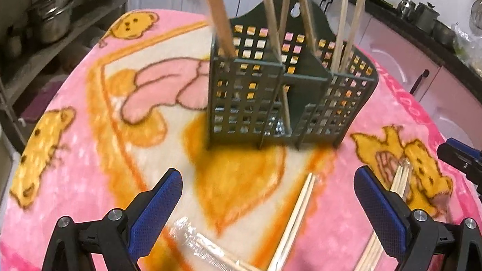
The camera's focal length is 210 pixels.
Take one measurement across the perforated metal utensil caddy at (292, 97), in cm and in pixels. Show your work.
Real span ≈ 15.1 cm
Endpoints: (291, 144), (295, 17)
Span in the image = √((295 − 291)² + (144 − 17)²) = 127 px
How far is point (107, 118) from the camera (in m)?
0.212
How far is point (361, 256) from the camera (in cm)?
16.2
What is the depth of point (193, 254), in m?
0.139
